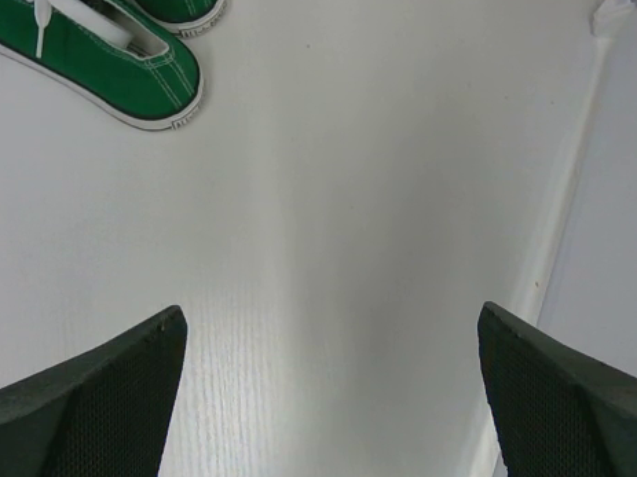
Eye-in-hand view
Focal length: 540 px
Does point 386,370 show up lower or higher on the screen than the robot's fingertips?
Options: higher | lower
lower
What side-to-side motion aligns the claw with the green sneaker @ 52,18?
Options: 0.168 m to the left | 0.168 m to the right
0.168 m to the left
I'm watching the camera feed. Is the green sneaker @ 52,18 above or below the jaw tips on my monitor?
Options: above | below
above
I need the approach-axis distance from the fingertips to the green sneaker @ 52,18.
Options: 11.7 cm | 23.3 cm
23.3 cm
